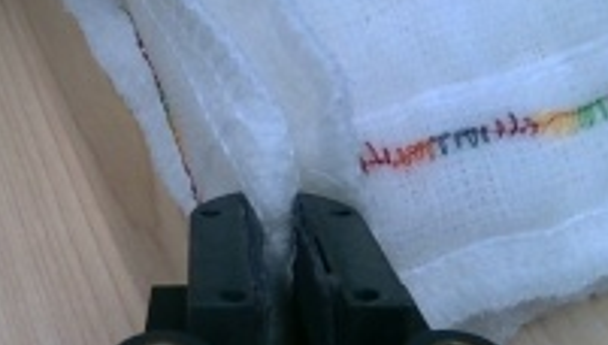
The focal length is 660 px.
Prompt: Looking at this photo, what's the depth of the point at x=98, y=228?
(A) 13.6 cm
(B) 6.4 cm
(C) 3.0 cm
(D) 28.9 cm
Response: (A)

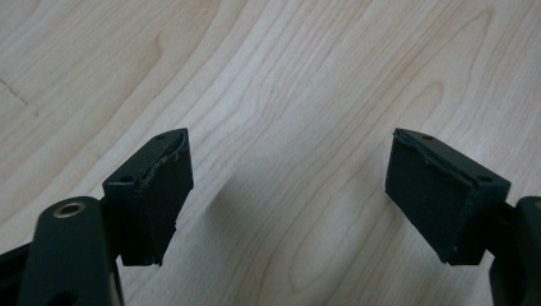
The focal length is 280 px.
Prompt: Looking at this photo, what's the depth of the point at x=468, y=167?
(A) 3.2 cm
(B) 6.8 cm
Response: (B)

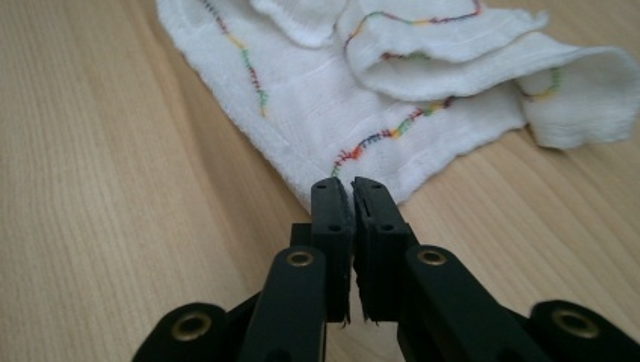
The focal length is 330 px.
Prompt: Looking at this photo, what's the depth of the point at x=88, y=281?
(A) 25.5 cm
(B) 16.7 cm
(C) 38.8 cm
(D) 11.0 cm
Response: (D)

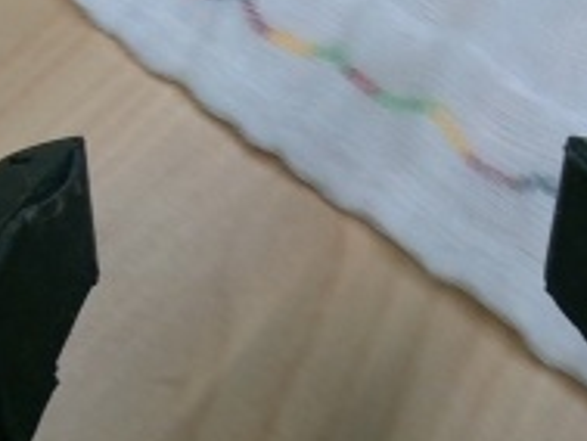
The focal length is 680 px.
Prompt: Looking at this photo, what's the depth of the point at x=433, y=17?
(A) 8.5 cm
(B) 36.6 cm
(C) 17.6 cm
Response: (C)

